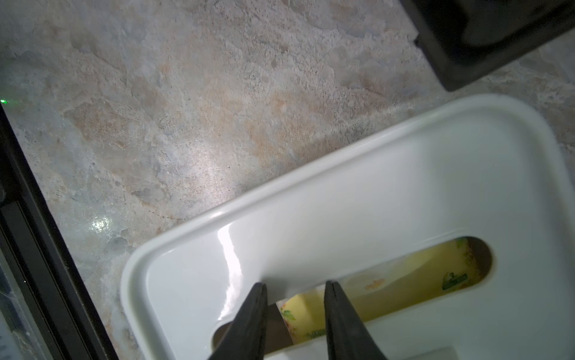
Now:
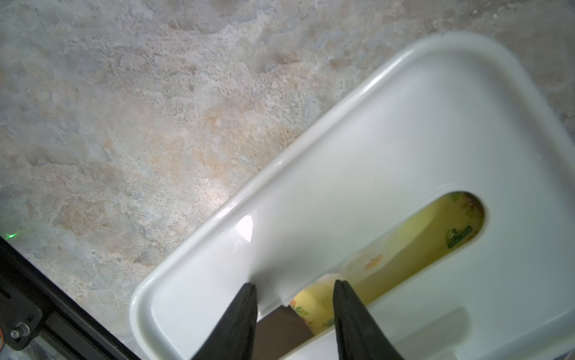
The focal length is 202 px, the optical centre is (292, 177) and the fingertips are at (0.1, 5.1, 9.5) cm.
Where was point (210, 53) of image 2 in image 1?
[306, 43]
